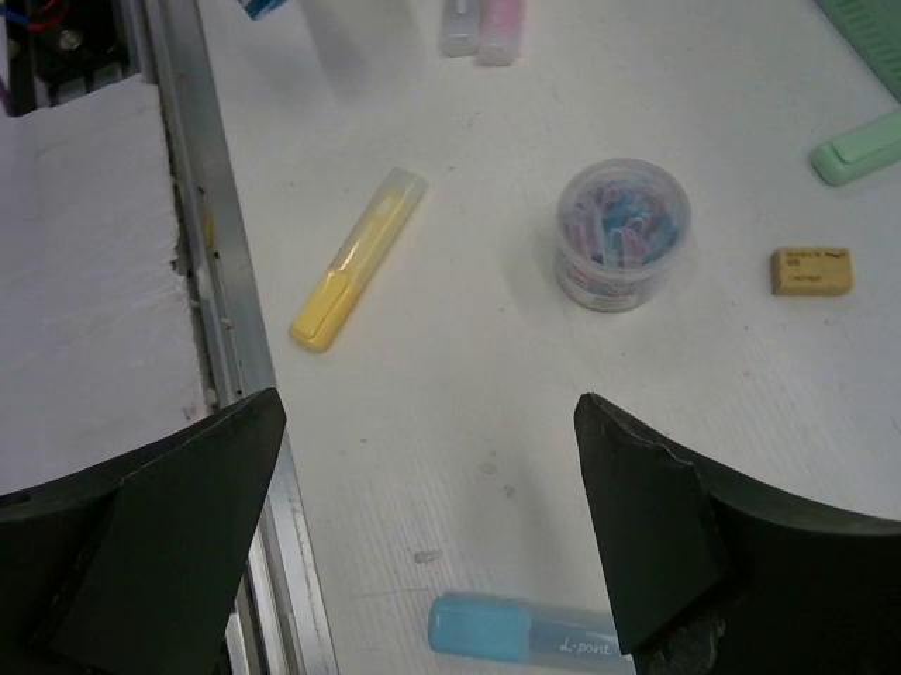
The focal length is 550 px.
> In a top-to-bottom list of what's in the photo, would the pink highlighter at pixel (499, 35) be placed ahead of the mint-green highlighter at pixel (867, 148)?
yes
> If the robot pushed the pink highlighter at pixel (499, 35) sideways toward the small yellow-brown block at pixel (803, 270), would it push to the right or left, as seen by the camera?
right
> Starting your eye at the mint-green highlighter at pixel (867, 148) in the image and moving it to the pink highlighter at pixel (499, 35), does your gaze move left or right?
left
